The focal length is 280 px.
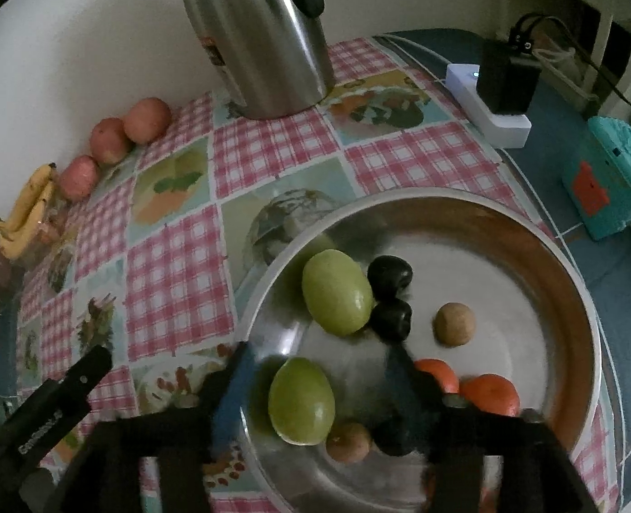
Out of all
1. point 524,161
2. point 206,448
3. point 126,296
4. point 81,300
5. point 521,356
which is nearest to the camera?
point 206,448

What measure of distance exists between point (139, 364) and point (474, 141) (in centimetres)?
36.4

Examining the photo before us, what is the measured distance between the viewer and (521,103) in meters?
0.166

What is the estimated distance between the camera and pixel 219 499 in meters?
0.139

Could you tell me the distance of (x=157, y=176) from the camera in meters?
0.289

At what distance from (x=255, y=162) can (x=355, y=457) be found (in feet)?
0.825

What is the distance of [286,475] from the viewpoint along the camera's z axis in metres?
0.126

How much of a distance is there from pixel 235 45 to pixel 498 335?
1.049 ft

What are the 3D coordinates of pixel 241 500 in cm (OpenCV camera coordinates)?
(-5.4, 17.3, 13.7)

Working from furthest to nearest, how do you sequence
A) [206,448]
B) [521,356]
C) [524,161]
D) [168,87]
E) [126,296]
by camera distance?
[168,87], [126,296], [524,161], [521,356], [206,448]

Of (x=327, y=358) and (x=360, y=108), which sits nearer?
(x=327, y=358)

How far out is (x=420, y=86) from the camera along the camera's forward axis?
255 mm

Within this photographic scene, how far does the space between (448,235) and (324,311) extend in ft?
0.321

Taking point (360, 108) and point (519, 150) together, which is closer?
point (519, 150)

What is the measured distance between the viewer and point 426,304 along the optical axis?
0.169 meters

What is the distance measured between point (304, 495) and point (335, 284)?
0.423 feet

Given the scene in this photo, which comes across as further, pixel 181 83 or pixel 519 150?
pixel 181 83

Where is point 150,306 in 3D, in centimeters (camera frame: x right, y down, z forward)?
(-15.1, 4.3, 21.9)

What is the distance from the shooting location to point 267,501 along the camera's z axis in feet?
0.441

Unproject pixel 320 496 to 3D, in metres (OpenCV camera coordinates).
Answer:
(0.002, 0.143, 0.120)

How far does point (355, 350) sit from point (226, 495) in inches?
5.89

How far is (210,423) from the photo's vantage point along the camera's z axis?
6.4 centimetres

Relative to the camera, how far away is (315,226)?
0.564 ft
